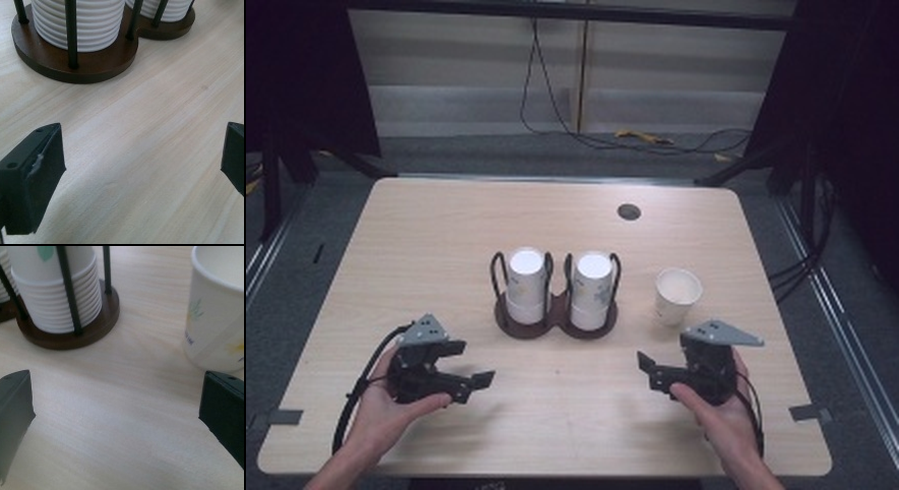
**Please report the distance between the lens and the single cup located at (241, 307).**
About 126mm.

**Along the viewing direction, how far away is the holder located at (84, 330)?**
The depth is 200mm.

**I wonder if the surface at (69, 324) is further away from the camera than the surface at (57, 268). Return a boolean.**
true

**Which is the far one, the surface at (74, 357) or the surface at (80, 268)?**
The surface at (74, 357) sits farther back.

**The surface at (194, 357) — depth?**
Its depth is about 184mm.

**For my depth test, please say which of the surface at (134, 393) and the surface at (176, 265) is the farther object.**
The surface at (176, 265) is further away.

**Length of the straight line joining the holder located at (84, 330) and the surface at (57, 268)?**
Best guess: 61mm.

